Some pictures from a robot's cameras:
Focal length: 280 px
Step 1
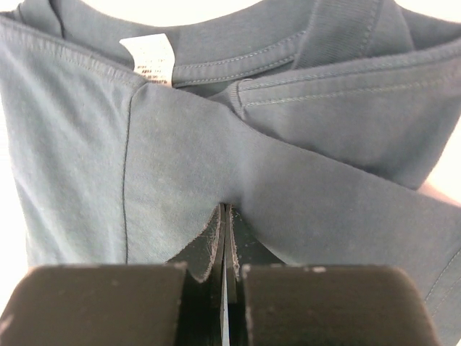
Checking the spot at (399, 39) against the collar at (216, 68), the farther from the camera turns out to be the collar at (216, 68).
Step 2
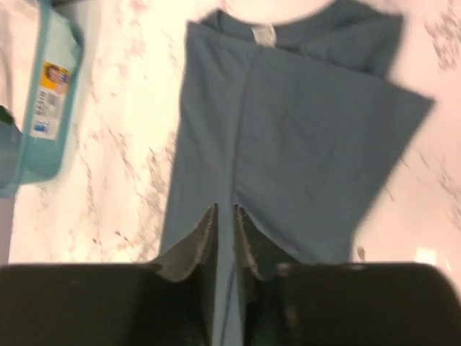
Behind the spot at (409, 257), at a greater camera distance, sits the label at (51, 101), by twenty-one centimetres.
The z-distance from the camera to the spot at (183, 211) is thirty-nine centimetres.
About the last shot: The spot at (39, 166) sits fifty centimetres from the camera.
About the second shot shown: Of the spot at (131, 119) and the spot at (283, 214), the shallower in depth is the spot at (283, 214).
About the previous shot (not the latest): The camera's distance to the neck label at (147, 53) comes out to fifteen centimetres.
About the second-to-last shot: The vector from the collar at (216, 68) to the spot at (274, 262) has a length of ten centimetres.
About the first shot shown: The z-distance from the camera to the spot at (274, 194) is thirteen centimetres.
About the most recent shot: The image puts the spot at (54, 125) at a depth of forty-nine centimetres.
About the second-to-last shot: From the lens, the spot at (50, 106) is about seventeen centimetres away.
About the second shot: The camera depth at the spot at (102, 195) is forty-seven centimetres.
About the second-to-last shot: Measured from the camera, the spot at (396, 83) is eleven centimetres away.
